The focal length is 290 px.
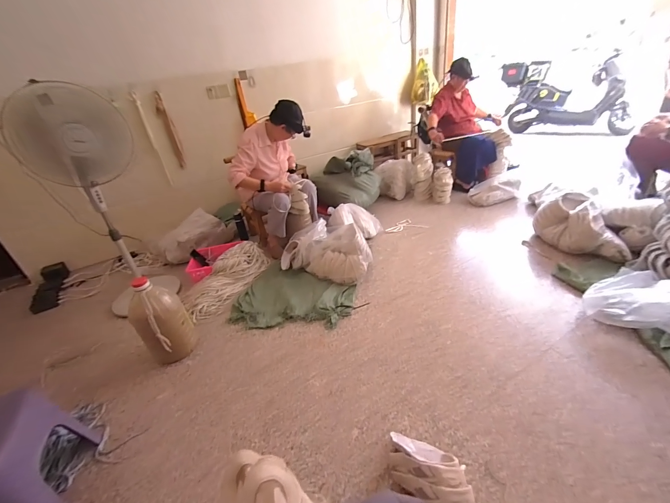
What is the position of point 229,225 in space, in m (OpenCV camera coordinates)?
(-0.754, -0.189, 2.107)

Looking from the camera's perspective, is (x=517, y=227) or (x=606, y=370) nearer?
(x=606, y=370)

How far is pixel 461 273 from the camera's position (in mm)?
1555

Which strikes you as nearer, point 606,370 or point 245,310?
point 606,370

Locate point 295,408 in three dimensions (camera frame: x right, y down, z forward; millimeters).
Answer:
(-144, 572, 1077)

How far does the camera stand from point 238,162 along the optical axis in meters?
1.651

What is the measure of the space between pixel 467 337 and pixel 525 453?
1.442 ft

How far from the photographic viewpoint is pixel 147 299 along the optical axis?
1.126 metres

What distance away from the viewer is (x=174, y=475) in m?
0.909

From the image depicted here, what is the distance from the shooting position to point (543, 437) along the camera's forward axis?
0.879m

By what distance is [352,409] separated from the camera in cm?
103.4

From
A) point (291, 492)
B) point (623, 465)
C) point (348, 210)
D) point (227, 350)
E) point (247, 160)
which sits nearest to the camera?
point (291, 492)

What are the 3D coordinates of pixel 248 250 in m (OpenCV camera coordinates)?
(-0.520, -0.004, 1.773)

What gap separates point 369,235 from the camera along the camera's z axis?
6.446 ft

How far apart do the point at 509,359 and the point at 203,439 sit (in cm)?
112.9

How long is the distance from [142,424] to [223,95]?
199.2 cm

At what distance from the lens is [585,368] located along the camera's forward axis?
1.040 metres

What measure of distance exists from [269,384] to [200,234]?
116.2cm

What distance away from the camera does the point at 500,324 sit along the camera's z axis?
1.261m

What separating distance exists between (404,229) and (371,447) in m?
1.399

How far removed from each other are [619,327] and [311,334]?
1.225 metres

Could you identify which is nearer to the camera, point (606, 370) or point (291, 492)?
point (291, 492)

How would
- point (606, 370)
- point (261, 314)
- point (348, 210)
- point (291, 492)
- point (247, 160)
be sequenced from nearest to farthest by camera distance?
1. point (291, 492)
2. point (606, 370)
3. point (261, 314)
4. point (247, 160)
5. point (348, 210)
